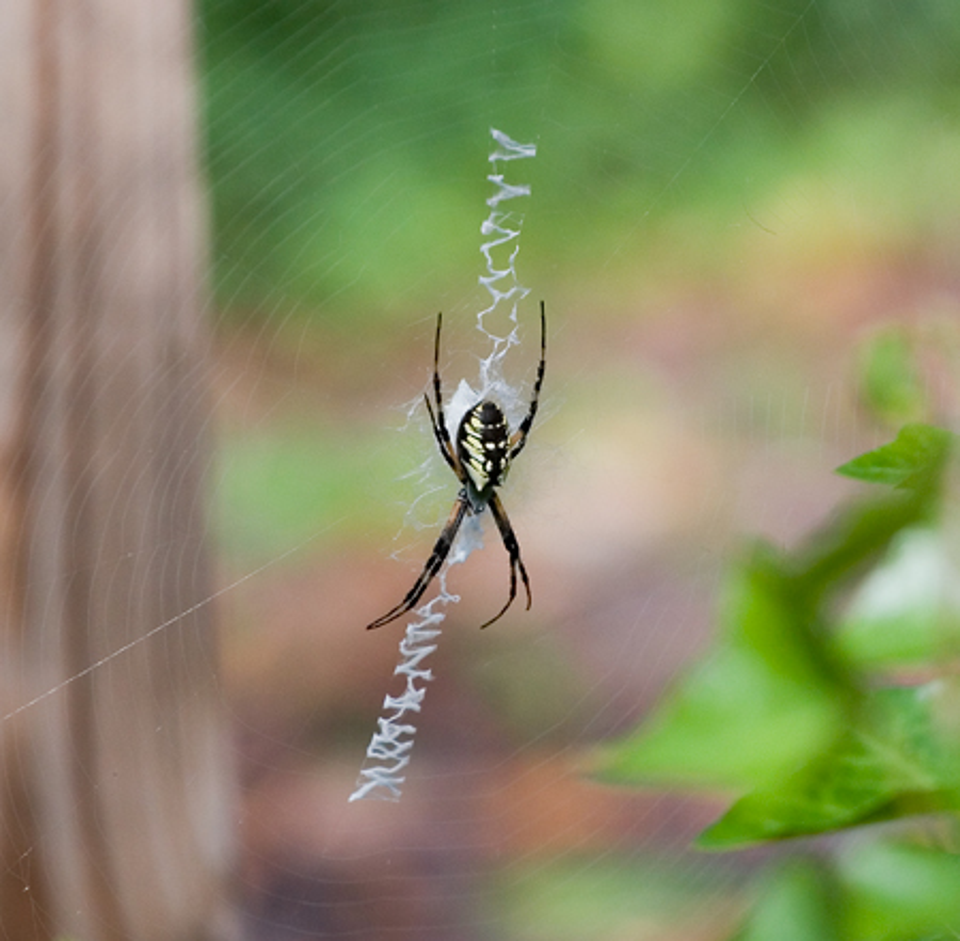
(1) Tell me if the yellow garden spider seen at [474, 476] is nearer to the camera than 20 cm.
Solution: no
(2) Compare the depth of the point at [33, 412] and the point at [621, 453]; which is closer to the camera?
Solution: the point at [33, 412]
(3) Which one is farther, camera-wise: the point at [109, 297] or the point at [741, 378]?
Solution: the point at [741, 378]
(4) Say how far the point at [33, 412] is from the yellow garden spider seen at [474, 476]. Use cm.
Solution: 8.6 cm
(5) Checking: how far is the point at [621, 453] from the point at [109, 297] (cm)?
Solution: 14.0 cm
